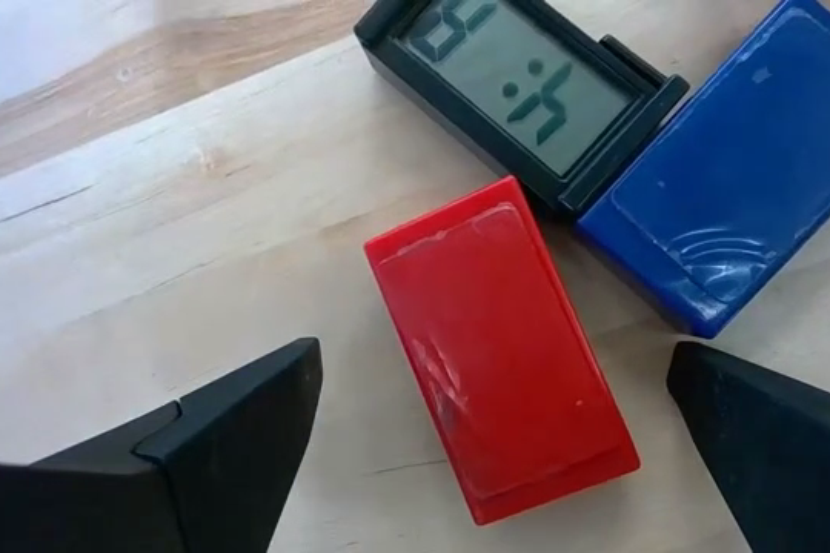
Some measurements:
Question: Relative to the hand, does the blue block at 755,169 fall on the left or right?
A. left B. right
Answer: B

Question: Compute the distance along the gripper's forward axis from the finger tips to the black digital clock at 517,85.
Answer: 0.4 inches

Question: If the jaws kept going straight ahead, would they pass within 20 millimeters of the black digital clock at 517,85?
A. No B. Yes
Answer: A

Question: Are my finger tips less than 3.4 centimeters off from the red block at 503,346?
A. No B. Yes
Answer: B

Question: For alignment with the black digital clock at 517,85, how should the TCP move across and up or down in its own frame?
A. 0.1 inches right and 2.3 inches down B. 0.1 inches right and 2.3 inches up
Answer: B

